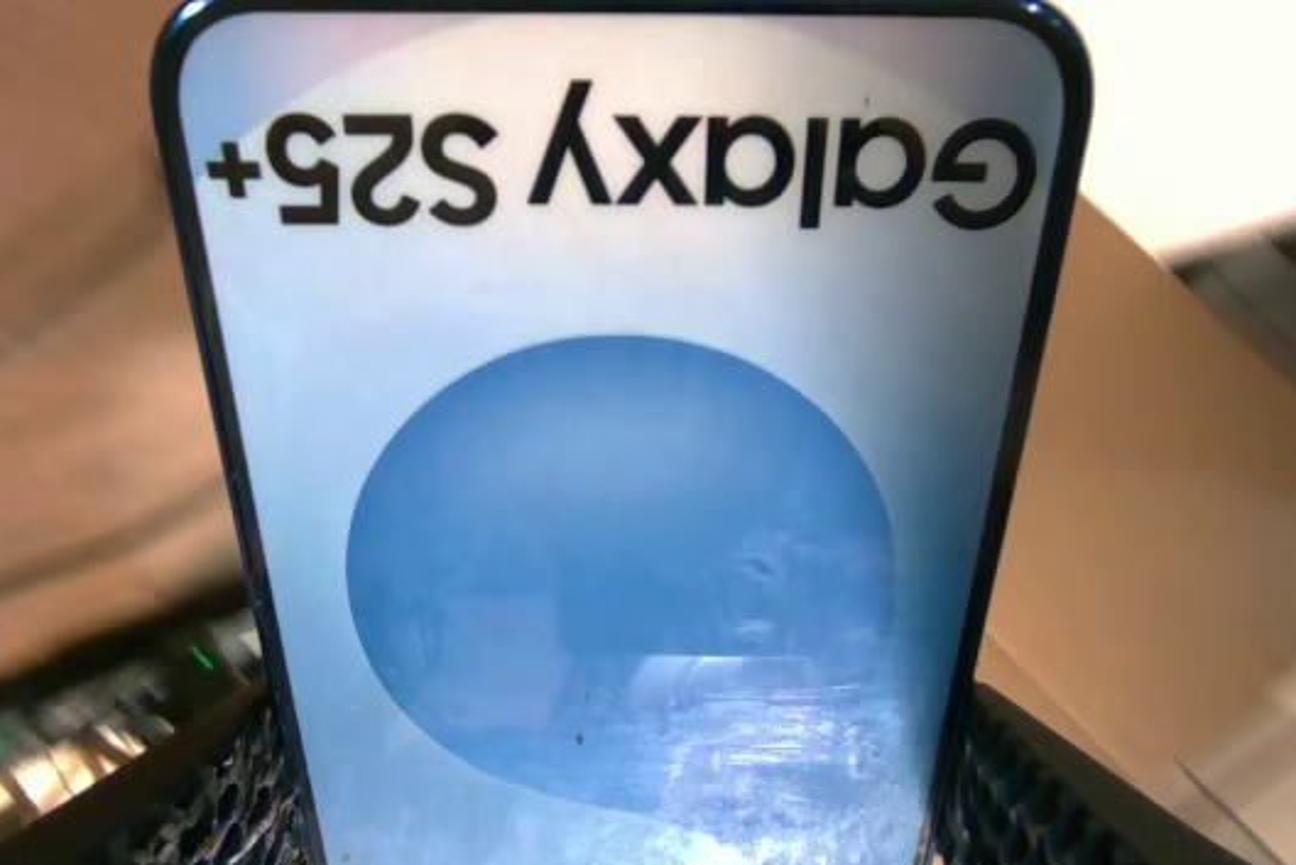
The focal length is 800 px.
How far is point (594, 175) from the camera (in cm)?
6.5
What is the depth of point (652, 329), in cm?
6.9
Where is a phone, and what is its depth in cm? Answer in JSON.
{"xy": [621, 248], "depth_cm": 6.7}
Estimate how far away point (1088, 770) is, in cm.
7.0
